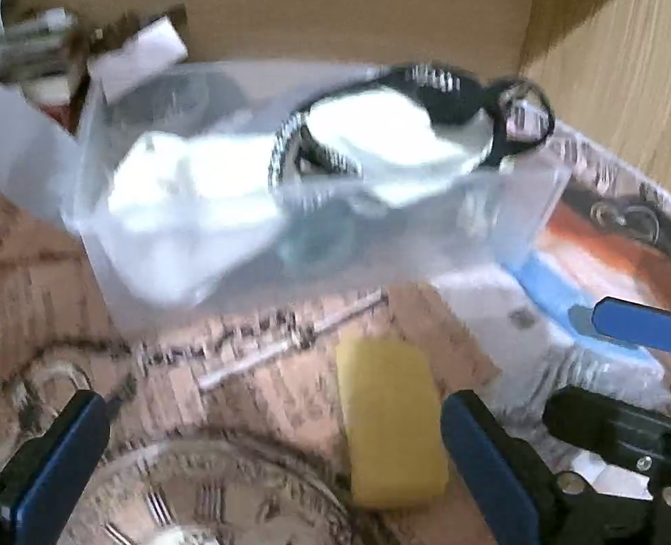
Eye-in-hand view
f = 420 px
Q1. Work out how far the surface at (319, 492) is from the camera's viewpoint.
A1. Its depth is about 5.6 inches.

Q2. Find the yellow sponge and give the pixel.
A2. (389, 417)

